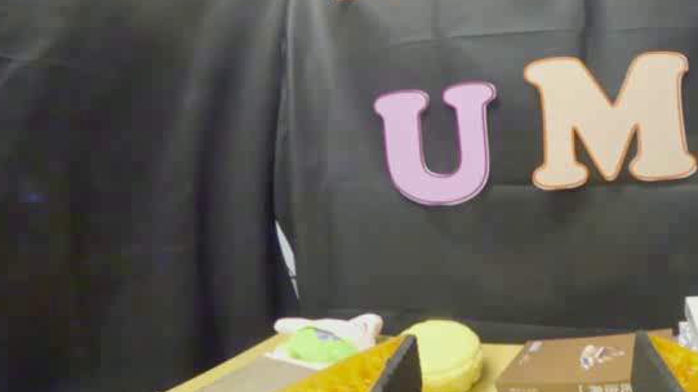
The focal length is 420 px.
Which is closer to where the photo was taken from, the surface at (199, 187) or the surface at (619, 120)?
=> The surface at (619, 120)
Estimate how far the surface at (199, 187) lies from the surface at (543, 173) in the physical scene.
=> 0.876 m
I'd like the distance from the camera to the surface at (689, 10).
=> 0.641 m
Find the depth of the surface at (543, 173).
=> 0.873 m
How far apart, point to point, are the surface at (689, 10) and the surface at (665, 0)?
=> 0.067 m
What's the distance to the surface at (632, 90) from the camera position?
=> 0.745 m
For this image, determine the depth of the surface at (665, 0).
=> 0.675 m
